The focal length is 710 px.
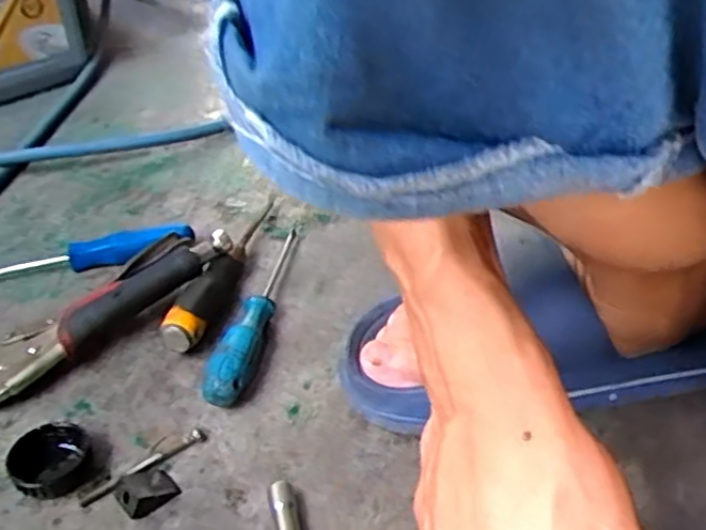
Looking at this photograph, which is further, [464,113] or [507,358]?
[507,358]

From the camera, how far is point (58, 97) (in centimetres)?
85.6

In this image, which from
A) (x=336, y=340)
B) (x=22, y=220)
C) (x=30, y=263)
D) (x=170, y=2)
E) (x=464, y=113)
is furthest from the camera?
(x=170, y=2)

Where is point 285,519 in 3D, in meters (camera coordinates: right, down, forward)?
(-0.035, 0.133, 0.372)

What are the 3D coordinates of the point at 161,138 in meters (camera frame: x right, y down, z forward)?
(-0.212, -0.140, 0.787)

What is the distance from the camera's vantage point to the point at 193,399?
0.464m

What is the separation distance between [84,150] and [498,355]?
61.0 cm

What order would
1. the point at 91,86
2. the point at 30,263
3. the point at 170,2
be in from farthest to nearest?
the point at 170,2, the point at 91,86, the point at 30,263

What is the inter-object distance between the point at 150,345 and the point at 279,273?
0.375 feet

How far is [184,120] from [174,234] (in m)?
0.303

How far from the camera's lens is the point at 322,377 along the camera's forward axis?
476mm

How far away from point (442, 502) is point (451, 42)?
0.660 ft

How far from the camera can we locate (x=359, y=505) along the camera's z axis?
0.399 metres

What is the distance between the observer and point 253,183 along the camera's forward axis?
692 mm

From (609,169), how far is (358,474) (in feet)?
0.963

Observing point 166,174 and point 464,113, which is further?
point 166,174

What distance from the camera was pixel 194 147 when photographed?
75.2cm

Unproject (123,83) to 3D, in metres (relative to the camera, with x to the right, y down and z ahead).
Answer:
(-0.303, -0.239, 0.937)

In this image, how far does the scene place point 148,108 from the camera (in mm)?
874

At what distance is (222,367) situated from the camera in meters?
0.448

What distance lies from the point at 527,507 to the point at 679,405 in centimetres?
24.0

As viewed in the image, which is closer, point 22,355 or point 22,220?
point 22,355

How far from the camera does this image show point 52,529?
388 mm
